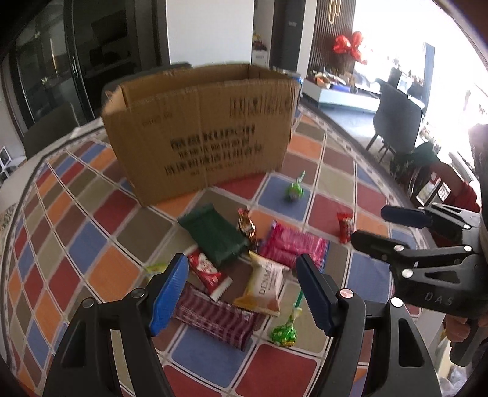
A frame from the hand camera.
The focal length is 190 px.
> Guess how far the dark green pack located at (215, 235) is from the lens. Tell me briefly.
The dark green pack located at (215, 235) lies at roughly 212 mm from the camera.
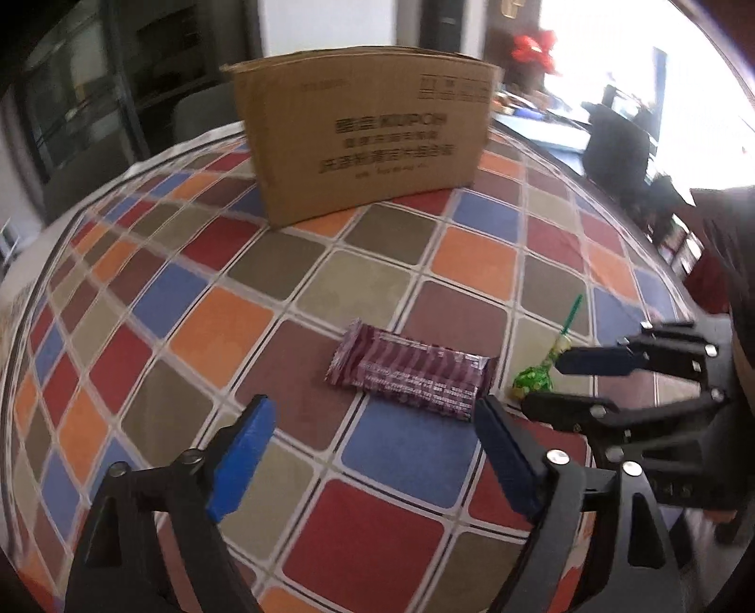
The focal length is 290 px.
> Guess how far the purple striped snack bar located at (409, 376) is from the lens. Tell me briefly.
The purple striped snack bar located at (409, 376) lies at roughly 160 mm from the camera.
